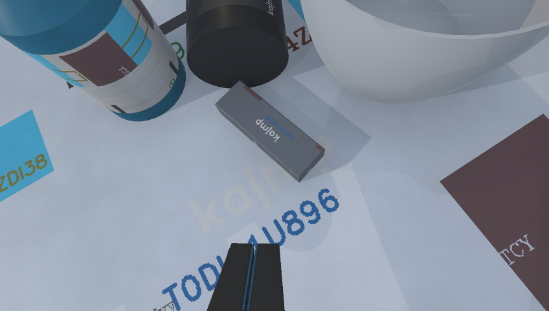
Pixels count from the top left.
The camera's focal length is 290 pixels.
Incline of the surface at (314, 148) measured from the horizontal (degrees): 0
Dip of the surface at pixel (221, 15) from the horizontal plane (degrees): 5
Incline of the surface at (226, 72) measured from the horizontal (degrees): 90
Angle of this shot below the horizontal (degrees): 73
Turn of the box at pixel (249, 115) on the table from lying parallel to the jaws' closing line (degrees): 43
